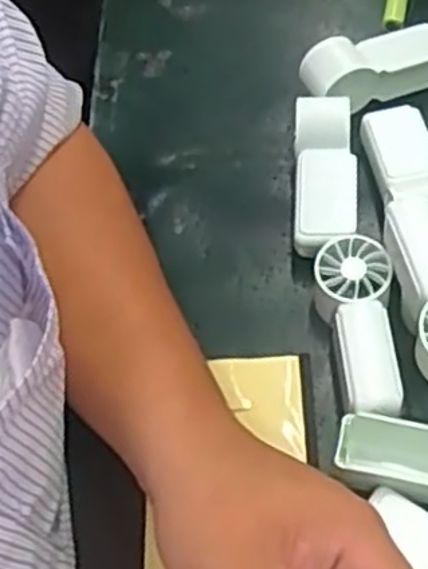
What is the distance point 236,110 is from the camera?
1.730 feet

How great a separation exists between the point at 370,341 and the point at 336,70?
17.4 centimetres

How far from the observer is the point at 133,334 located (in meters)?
0.380

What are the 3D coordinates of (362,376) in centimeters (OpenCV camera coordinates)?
(7.0, 4.2, 40.4)

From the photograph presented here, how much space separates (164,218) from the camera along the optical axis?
49.4 cm

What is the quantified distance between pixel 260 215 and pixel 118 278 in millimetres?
113

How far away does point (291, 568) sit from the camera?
0.311 meters

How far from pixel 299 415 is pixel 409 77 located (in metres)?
0.213

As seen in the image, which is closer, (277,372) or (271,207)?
(277,372)

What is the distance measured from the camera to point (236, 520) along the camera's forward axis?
319 millimetres

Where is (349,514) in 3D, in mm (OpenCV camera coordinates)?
(50, 83, 322)

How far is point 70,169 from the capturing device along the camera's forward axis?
16.91 inches

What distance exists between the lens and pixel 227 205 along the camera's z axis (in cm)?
49.4

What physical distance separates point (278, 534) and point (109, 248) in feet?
0.530

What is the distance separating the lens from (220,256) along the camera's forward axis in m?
0.477

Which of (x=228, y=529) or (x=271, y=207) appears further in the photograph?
(x=271, y=207)

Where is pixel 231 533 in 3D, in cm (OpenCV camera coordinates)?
(0.7, 8.5, 31.5)

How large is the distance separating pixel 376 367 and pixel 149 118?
226 millimetres

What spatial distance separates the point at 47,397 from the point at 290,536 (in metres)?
0.119

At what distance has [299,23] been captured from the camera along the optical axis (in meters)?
0.554

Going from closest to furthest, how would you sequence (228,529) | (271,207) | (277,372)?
1. (228,529)
2. (277,372)
3. (271,207)

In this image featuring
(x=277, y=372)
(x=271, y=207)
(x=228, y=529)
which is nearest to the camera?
(x=228, y=529)
